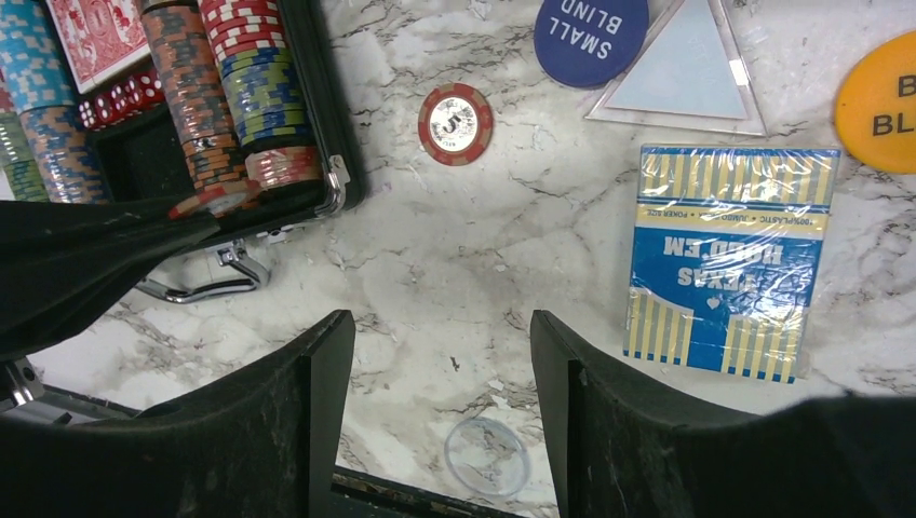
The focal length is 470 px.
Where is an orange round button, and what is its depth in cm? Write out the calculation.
Location: (879, 103)
Opposite edges: (874, 49), (874, 167)
Size in pixels = 167 - 49 = 118 px
Physical size ≈ 4.1 cm
Depth = focal length · physical size / size in pixels = 470 · 4.1 / 118 = 16.3 cm
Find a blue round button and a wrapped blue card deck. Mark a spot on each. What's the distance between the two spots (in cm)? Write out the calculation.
Blue round button: pixel (591, 36), depth ≈ 19.3 cm
Wrapped blue card deck: pixel (729, 260), depth ≈ 17.9 cm
Gap across the image ≈ 10.5 cm
Depth gap = 19.3 - 17.9 = 1.4 cm
Total distance = √(gap across the image² + depth gap²) = √(10.5² + 1.4²) = 10.6 cm
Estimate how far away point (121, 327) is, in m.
0.400
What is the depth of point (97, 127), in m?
0.308
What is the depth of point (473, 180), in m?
0.238
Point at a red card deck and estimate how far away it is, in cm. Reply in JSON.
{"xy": [98, 37], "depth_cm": 28.8}
